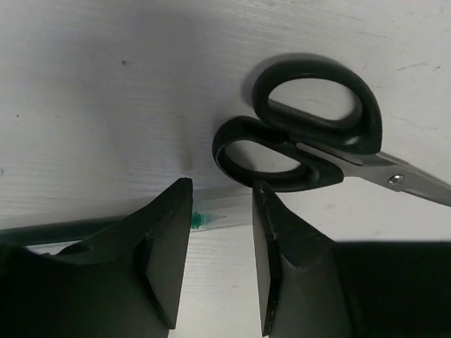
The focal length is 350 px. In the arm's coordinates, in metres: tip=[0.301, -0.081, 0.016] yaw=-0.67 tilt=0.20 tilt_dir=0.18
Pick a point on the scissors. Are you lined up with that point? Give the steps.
Scissors: at (332, 150)
Where the gripper would land: (219, 175)
Gap right in the image: about 0.047 m
Gap up in the image: about 0.017 m
Image right, in the arm's axes = (cos(yaw), sin(yaw)) = (cos(-0.67), sin(-0.67)) = (0.784, -0.621)
Image up, in the arm's axes = (-sin(yaw), cos(yaw)) = (0.621, 0.784)
Move = gap right * image right + gap up * image up = 0.047 * (0.784, -0.621) + 0.017 * (0.621, 0.784) = (0.047, -0.016) m
New position = tip + move = (0.301, -0.081) + (0.047, -0.016) = (0.348, -0.097) m
Length of the move = sqrt(0.047^2 + (-0.016)^2) = 0.050 m
Lined up (within 0.02 m)? 0.050 >= 0.02, so no
